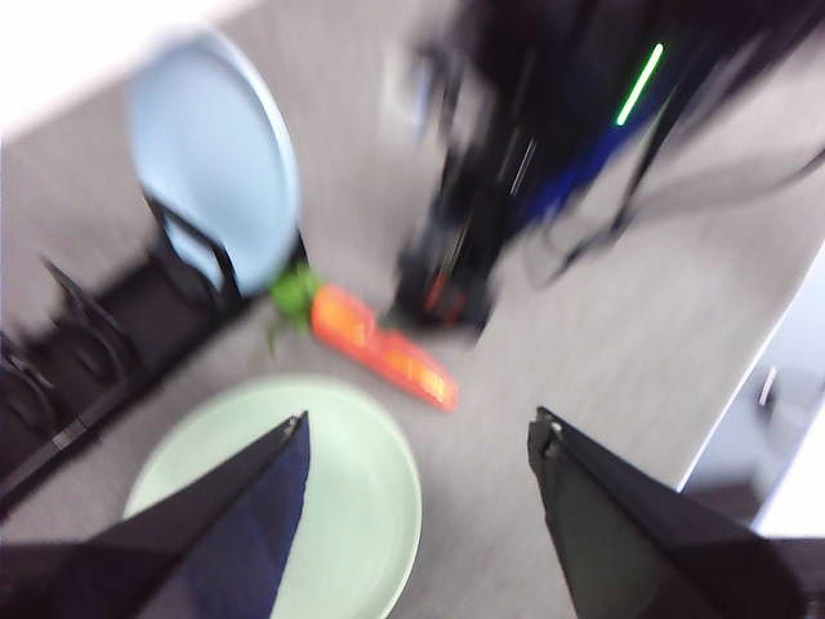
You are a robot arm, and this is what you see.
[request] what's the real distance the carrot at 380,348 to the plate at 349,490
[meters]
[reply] That's roughly 0.113 m.
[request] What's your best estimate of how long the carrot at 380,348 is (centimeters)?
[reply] About 14.4 cm.
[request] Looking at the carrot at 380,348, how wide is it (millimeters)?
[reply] About 39 mm, judging by the image.
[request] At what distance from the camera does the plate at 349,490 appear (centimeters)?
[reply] Roughly 42.5 cm from the viewpoint.
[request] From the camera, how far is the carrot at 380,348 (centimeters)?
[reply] Its depth is about 47.5 cm.
